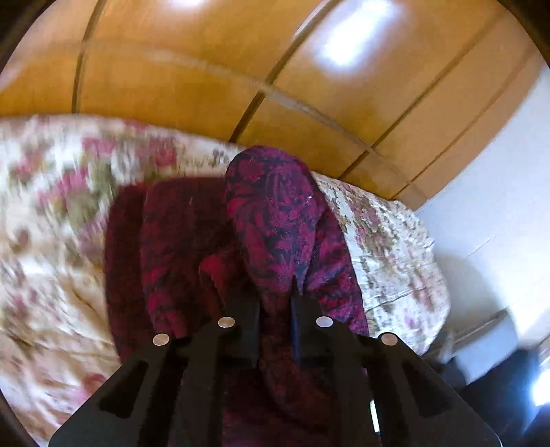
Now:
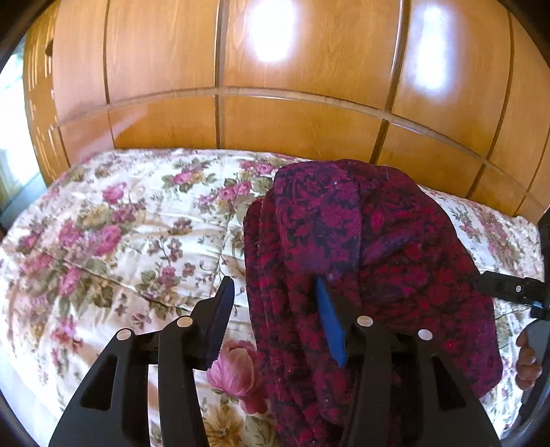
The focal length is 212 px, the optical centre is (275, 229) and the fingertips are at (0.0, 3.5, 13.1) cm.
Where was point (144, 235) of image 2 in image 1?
out of view
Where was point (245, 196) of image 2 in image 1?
[80, 187]
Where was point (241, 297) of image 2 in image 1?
[79, 326]
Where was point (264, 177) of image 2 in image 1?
[103, 158]
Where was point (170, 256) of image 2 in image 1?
[16, 281]
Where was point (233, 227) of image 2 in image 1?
[65, 234]
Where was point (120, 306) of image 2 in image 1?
out of view
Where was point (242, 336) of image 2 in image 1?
[94, 368]
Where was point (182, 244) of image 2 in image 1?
[23, 265]
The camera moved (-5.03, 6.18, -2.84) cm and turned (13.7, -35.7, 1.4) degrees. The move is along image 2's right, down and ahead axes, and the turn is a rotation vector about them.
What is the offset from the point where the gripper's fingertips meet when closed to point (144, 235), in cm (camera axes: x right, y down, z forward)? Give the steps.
In image 1: out of view, so can't triangulate
Depth by eye ≈ 25.2 cm
Right of the camera ≈ -18.0 cm
Down from the camera ≈ 0.8 cm
Offset = (right, down, depth) − fingertips = (-18.0, 0.8, 25.2) − (0.0, 3.5, 13.1) = (-18.0, -2.7, 12.1) cm
If I closed now, would that point be between the fingertips? no
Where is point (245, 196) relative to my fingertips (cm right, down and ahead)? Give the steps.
In image 1: (80, 187)
Lens distortion: too large to triangulate
Depth by eye ≈ 32.8 cm
Right of the camera = (x − centre x) × depth ÷ focal length = (245 − 275) × 32.8 ÷ 212 = -4.6 cm
Down from the camera = (y − centre y) × depth ÷ focal length = (196 − 229) × 32.8 ÷ 212 = -5.1 cm
Offset = (right, down, depth) − fingertips = (-4.6, -5.1, 32.8) − (0.0, 3.5, 13.1) = (-4.6, -8.6, 19.7) cm
If I closed now, would that point be between the fingertips? no
